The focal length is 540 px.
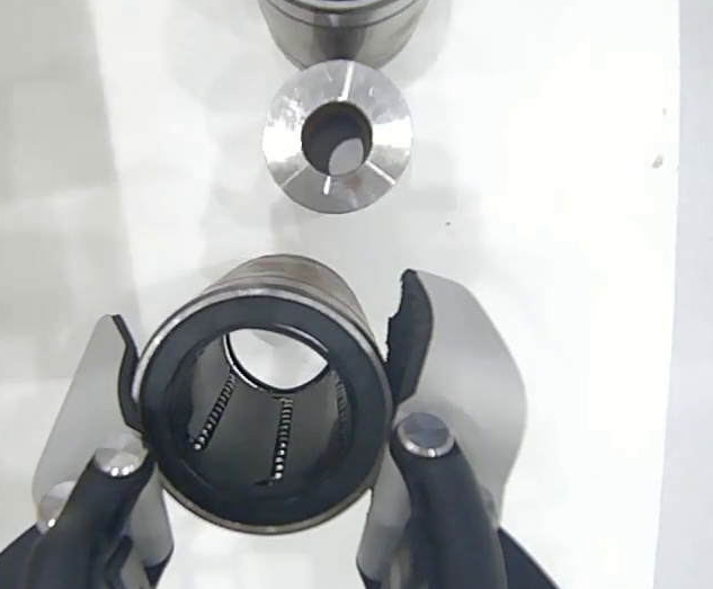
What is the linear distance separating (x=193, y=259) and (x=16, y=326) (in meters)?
0.079

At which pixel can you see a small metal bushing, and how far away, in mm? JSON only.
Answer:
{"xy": [333, 135], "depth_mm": 148}

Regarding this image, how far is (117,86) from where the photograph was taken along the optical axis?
0.183m

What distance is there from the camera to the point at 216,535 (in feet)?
0.705

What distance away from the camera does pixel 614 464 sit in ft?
0.680

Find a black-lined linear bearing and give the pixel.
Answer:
(266, 469)

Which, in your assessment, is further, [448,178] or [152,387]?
[448,178]

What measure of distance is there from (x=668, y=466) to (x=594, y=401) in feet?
2.466

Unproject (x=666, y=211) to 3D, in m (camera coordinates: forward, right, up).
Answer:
(0.192, 0.104, 0.028)

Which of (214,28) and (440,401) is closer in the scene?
(440,401)

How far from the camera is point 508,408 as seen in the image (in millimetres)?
95

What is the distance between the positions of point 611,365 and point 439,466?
13.9cm

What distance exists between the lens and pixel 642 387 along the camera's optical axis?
0.663 ft

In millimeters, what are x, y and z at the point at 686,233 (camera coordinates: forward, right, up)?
(774, 447, 82)

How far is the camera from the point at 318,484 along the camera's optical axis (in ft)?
0.321

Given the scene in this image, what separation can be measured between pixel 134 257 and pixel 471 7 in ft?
0.476

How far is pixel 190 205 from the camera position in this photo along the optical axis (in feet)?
0.625

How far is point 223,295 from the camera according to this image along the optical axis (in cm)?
9.7

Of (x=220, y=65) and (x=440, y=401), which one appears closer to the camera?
(x=440, y=401)
